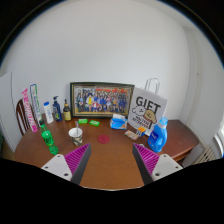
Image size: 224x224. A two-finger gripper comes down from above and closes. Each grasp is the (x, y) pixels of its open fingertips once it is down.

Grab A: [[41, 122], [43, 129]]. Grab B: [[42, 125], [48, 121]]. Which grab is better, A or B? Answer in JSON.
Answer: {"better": "A", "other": "finger_hits_object"}

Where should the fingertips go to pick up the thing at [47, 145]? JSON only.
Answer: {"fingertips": [[37, 126], [46, 126]]}

